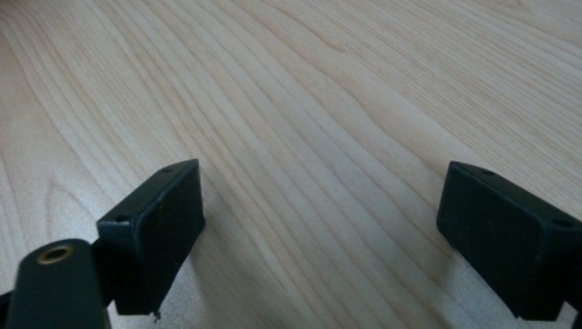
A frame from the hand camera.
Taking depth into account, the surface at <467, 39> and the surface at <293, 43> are 0.084 meters apart.
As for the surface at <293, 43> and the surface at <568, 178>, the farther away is the surface at <293, 43>.
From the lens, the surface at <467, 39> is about 0.142 meters away.
